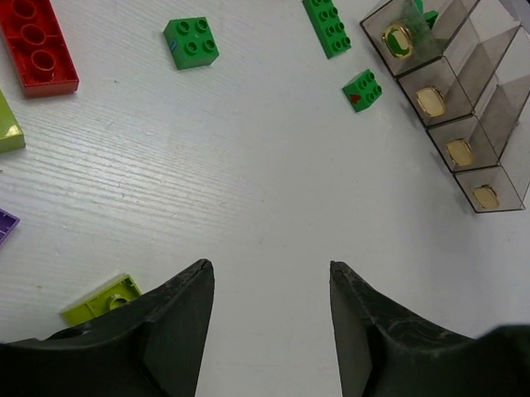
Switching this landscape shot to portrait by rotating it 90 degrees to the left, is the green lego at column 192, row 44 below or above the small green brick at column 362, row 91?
below
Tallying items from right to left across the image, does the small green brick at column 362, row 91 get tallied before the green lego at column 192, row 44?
yes
